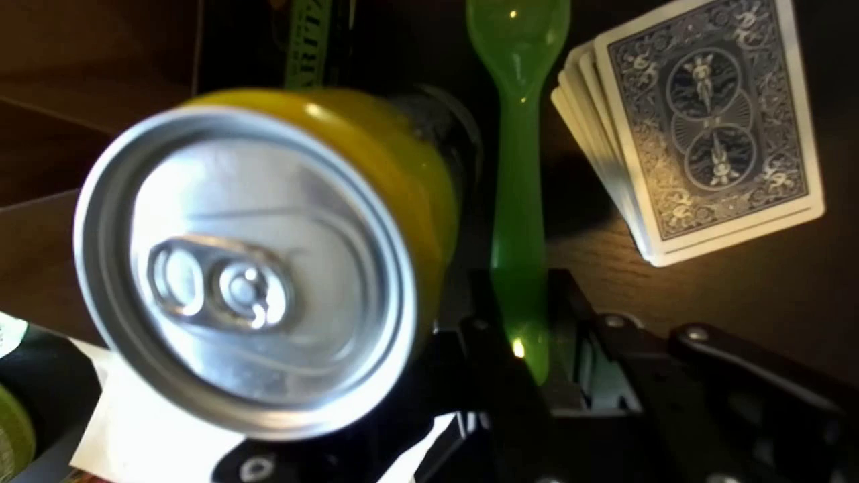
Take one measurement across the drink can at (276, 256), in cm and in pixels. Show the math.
Real span ≈ 6.0 cm
Edge pixels: (275, 90), (278, 439)
Span in the image = √((278 − 275)² + (439 − 90)²) = 349 px
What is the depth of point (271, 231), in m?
0.075
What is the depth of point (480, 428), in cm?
9.3
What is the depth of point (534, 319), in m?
0.162
